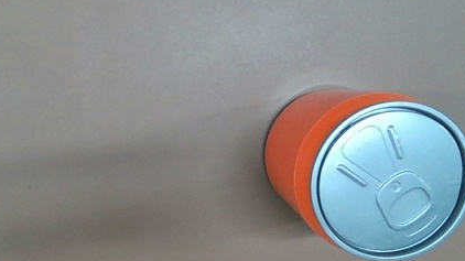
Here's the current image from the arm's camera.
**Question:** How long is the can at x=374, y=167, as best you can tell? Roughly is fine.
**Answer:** around 24 cm

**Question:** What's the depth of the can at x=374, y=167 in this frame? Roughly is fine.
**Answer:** around 42 cm

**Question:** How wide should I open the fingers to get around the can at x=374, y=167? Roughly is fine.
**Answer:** around 16 cm

